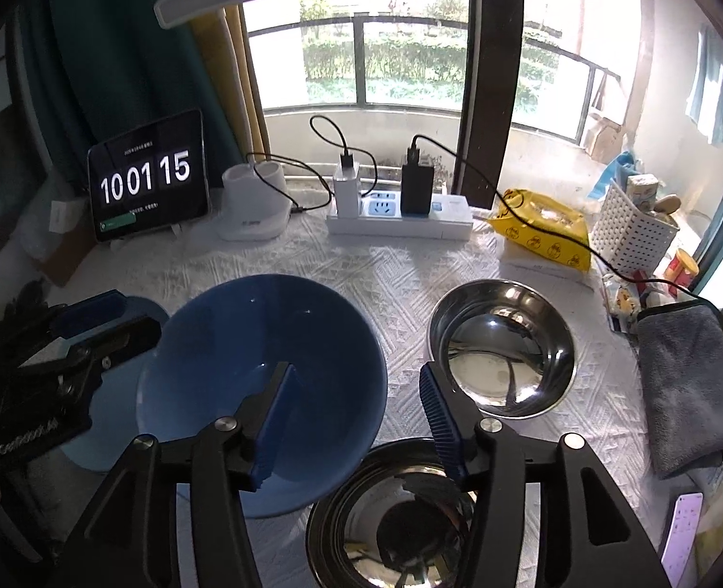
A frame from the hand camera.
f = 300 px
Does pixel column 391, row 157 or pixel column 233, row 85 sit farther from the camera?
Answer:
pixel column 391, row 157
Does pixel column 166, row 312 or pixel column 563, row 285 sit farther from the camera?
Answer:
pixel column 563, row 285
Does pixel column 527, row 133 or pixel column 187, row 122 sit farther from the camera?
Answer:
pixel column 527, row 133
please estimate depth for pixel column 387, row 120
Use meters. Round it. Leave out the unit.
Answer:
1.60
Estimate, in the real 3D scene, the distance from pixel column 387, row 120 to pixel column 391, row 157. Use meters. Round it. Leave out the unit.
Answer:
0.25
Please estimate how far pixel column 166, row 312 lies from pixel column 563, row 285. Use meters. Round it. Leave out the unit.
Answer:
0.44
